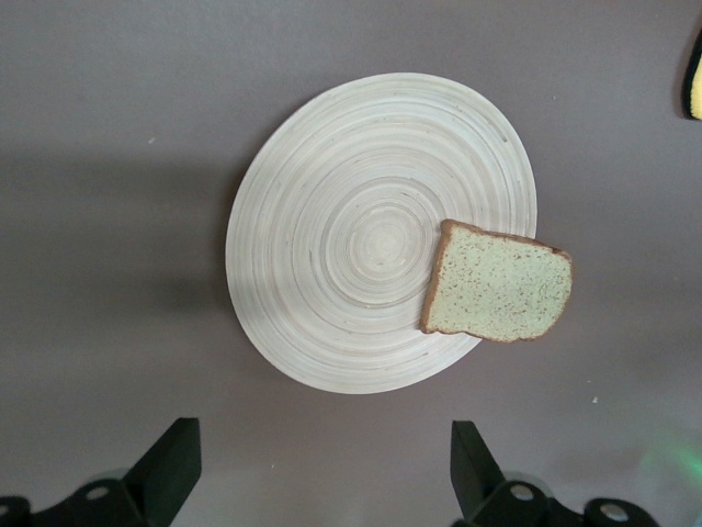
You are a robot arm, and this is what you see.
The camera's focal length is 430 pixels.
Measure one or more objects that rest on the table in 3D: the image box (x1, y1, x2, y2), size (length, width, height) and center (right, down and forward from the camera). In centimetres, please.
round white wooden plate: [226, 74, 536, 394]; [28.9, 26.9, 3.9]; [2.7, -1.6, 39.0] cm

